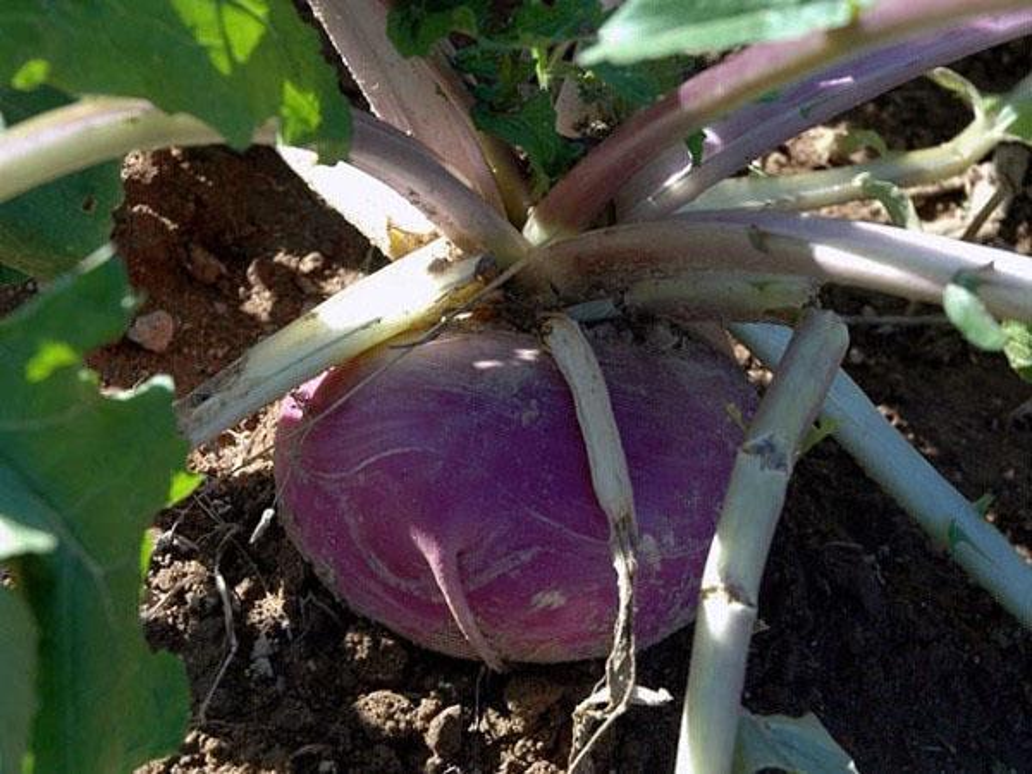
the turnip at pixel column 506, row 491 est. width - 0.09 m
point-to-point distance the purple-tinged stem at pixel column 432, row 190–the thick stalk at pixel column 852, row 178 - 0.13 m
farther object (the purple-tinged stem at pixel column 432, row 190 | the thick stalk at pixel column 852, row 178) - The thick stalk
